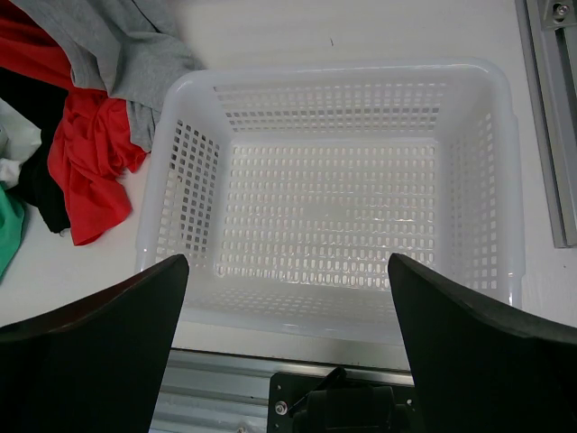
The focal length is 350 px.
Of the two, the spot at (466, 42) and the spot at (478, 231), the farther is the spot at (466, 42).
Of the two, the spot at (509, 108) and the spot at (352, 220), the farther is the spot at (352, 220).
Of the two, the spot at (536, 336) and the spot at (99, 348), the farther is the spot at (99, 348).
The spot at (130, 63) has a depth from the camera of 17.7 inches.
In the real scene, the spot at (478, 231) and the spot at (509, 108) are separated by 4.4 inches, point to point.
